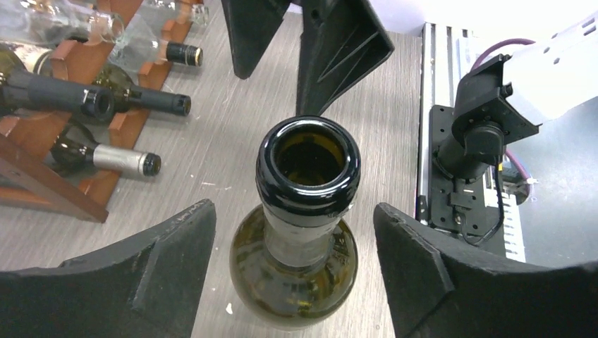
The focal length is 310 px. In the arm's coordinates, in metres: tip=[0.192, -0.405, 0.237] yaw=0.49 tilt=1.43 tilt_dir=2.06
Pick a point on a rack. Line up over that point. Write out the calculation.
Rack: pixel (27, 134)
Going straight down, the gripper lands at: (293, 207)
Offset right in the image ≈ -0.222 m
Offset up in the image ≈ 0.094 m
Image right, in the arm's axes = (cos(yaw), sin(yaw)) = (cos(0.49), sin(0.49)) = (0.882, 0.471)
Image up, in the arm's axes = (-sin(yaw), cos(yaw)) = (-0.471, 0.882)
Move = offset right × image right + offset up × image up = -0.222 × (0.882, 0.471) + 0.094 × (-0.471, 0.882) = (-0.240, -0.022) m
Goal = tip + move = (0.192, -0.405) + (-0.240, -0.022) = (-0.048, -0.427) m
Distance to move = √((-0.240)² + (-0.022)²) = 0.241 m
Lined up already (within 0.02 m)? 0.241 ≥ 0.02, so no
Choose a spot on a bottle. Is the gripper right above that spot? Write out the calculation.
Bottle: pixel (293, 249)
Going straight down, the gripper lands at: (293, 207)
Offset right in the image ≈ 0.000 m
Offset up in the image ≈ -0.028 m
Image right, in the arm's axes = (cos(yaw), sin(yaw)) = (cos(0.49), sin(0.49)) = (0.882, 0.471)
Image up, in the arm's axes = (-sin(yaw), cos(yaw)) = (-0.471, 0.882)
Move = offset right × image right + offset up × image up = 0.000 × (0.882, 0.471) + (-0.028) × (-0.471, 0.882) = (0.013, -0.025) m
Goal = tip + move = (0.192, -0.405) + (0.013, -0.025) = (0.205, -0.430) m
Distance to move = √(0.013² + (-0.025)²) = 0.028 m
Lined up (within 0.02 m)? 0.028 ≥ 0.02, so no
